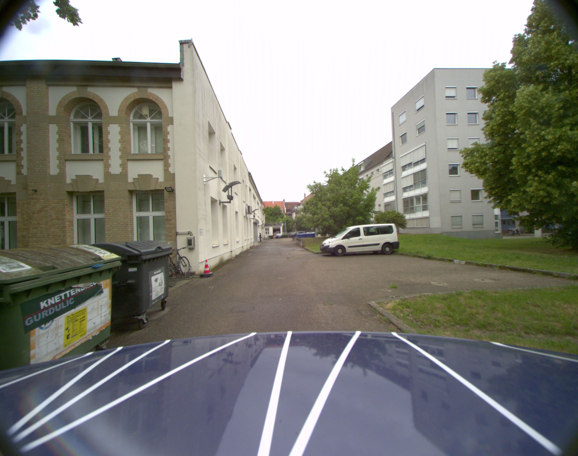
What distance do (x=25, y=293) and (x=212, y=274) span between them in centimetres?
713

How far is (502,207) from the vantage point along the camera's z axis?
35.9ft

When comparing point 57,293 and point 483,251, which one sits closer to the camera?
point 57,293

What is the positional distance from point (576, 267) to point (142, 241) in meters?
15.9

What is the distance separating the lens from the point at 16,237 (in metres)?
7.16

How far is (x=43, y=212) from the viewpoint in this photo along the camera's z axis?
7142 millimetres

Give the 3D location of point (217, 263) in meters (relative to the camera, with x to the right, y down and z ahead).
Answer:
(-3.56, 1.65, 10.01)

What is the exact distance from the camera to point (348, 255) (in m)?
13.7

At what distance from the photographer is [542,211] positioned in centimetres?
910

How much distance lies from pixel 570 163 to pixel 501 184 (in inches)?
133

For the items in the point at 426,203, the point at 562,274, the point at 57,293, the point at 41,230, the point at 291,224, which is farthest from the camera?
the point at 291,224

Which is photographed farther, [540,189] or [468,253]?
[468,253]

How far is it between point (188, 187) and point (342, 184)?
1721 centimetres

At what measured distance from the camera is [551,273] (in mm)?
6102

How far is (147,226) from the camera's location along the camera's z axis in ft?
26.9

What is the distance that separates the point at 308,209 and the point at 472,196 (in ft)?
68.9

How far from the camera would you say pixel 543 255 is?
10.3 meters

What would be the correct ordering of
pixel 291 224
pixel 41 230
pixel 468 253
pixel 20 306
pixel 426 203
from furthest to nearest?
pixel 291 224 > pixel 426 203 > pixel 468 253 > pixel 41 230 > pixel 20 306

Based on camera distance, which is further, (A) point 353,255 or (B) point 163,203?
(A) point 353,255

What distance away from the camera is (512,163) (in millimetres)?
9537

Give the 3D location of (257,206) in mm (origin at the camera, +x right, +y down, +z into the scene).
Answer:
(-5533, -4112, 34733)

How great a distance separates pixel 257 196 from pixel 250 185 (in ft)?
29.7

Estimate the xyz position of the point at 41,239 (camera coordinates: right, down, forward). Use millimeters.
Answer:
(-8703, 319, 7096)
